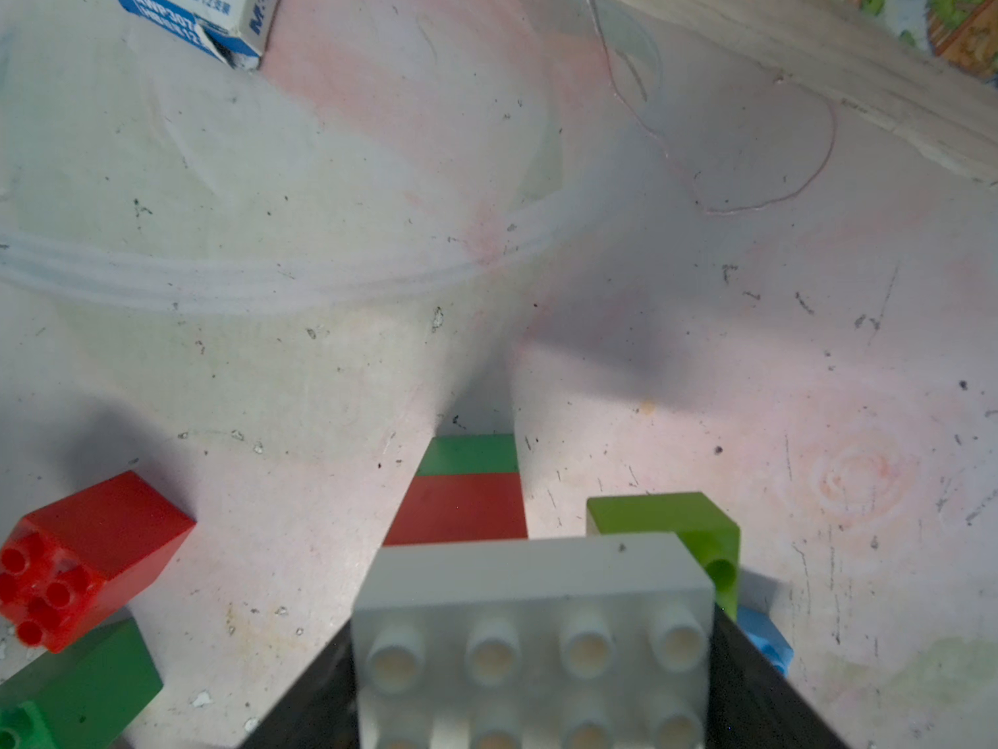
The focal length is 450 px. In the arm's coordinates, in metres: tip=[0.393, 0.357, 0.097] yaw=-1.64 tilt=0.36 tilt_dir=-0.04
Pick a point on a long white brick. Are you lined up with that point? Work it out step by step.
Long white brick: at (537, 595)
Spot straight below the gripper: (527, 621)
Error right in the picture ≈ 0.002 m
Error up in the picture ≈ 0.019 m
Picture right, in the arm's axes = (cos(yaw), sin(yaw)) = (cos(-1.64), sin(-1.64)) = (-0.069, -0.998)
Picture up, in the arm's axes = (-sin(yaw), cos(yaw)) = (0.998, -0.069)
Move = error right × picture right + error up × picture up = 0.002 × (-0.069, -0.998) + 0.019 × (0.998, -0.069) = (0.019, -0.003) m
Goal = tip + move = (0.393, 0.357) + (0.019, -0.003) = (0.412, 0.354) m
Length of the move = √(0.019² + (-0.003)²) = 0.019 m
Lined up (within 0.02 m)? 0.019 < 0.02, so yes
